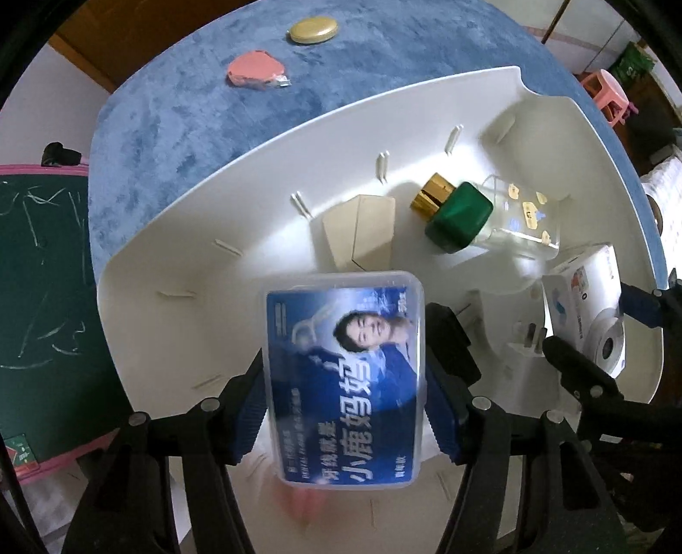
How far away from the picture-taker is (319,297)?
0.088m

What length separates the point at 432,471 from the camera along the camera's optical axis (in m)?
0.160

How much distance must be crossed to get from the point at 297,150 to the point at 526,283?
0.181 meters

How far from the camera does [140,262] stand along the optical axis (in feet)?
0.396

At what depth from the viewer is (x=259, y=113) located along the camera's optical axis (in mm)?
198

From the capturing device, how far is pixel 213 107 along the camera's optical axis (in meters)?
0.204

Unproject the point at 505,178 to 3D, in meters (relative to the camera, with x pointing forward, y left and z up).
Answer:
(0.174, -0.132, 0.080)

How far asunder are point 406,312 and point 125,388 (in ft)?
0.471

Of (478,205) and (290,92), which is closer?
(478,205)

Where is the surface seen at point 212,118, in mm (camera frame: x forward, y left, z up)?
(203, 124, 154)

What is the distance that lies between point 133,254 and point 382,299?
129mm

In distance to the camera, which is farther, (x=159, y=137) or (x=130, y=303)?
(x=159, y=137)

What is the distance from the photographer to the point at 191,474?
44mm

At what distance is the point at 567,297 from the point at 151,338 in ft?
0.774

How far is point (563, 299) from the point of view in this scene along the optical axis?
0.331ft

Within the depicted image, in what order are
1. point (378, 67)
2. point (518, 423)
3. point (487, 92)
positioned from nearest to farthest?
1. point (518, 423)
2. point (487, 92)
3. point (378, 67)

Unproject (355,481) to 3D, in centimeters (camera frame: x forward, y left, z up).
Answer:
(8.0, -0.6, -7.8)

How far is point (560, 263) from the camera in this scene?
165mm

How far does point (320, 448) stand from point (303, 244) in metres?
0.133

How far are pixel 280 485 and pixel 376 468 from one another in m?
0.137

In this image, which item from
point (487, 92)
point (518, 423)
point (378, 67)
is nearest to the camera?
point (518, 423)

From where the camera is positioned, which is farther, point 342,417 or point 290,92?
point 290,92

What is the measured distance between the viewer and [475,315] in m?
0.160
